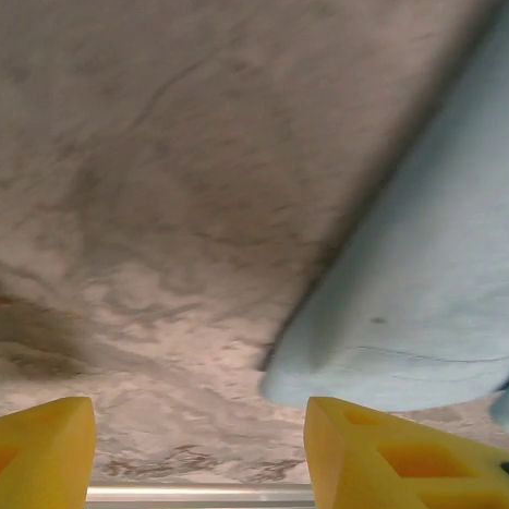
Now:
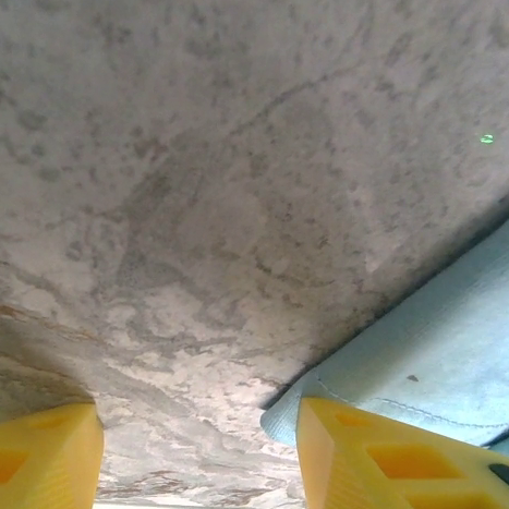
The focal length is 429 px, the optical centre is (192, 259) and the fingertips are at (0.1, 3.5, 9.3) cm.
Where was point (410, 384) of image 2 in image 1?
[378, 327]
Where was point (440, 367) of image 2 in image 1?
[401, 306]
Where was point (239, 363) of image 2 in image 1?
[215, 327]
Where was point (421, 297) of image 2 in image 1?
[359, 243]
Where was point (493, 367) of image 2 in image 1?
[458, 299]
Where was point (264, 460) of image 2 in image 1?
[281, 427]
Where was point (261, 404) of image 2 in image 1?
[253, 367]
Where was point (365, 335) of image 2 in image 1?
[323, 285]
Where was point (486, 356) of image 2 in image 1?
[444, 288]
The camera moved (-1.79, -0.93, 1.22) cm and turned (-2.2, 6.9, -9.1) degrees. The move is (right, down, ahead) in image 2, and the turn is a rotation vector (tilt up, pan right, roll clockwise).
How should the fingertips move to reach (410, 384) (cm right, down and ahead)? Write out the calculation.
Same point in image 1: (378, 327)
Lens distortion: small
Corrected for the turn = (378, 327) rotated by (2.2, -6.9, 9.1) degrees = (308, 331)
Parallax in x = 308 - 410 = -102 px
Pixels from centre = 308 - 192 = 116 px
Depth = (focal length * move right - pixels from centre * move ahead) / parallax = (429 * (-1.79) - 116 * 1.22) / (-102) = (-767.91 - 141.52) / (-102) = -909.43 / (-102) = 8.9 cm
Right of the camera = (x - centre x) * depth / focal length = (410 - 192) * 8.9 / 429 = 4.5 cm
Down from the camera = (y - centre y) * depth / focal length = (384 - 259) * 8.9 / 429 = 2.6 cm
From the fingertips = (right, down, depth) - fingertips = (4.5, 2.6, 8.9) - (0.1, 3.5, 9.3) = (4.4, -0.9, -0.4) cm
Between the fingers? maybe
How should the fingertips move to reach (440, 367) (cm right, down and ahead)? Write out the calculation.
Same point in image 1: (401, 306)
Lens distortion: small
Corrected for the turn = (401, 306) rotated by (2.2, -6.9, 9.1) degrees = (332, 314)
Parallax in x = 332 - 440 = -108 px
Pixels from centre = 332 - 192 = 140 px
Depth = (focal length * move right - pixels from centre * move ahead) / parallax = (429 * (-1.79) - 140 * 1.22) / (-108) = (-767.91 - 170.8) / (-108) = -938.71 / (-108) = 8.7 cm
Right of the camera = (x - centre x) * depth / focal length = (440 - 192) * 8.7 / 429 = 5.0 cm
Down from the camera = (y - centre y) * depth / focal length = (367 - 259) * 8.7 / 429 = 2.2 cm
From the fingertips = (right, down, depth) - fingertips = (5.0, 2.2, 8.7) - (0.1, 3.5, 9.3) = (4.9, -1.3, -0.6) cm
Between the fingers? maybe
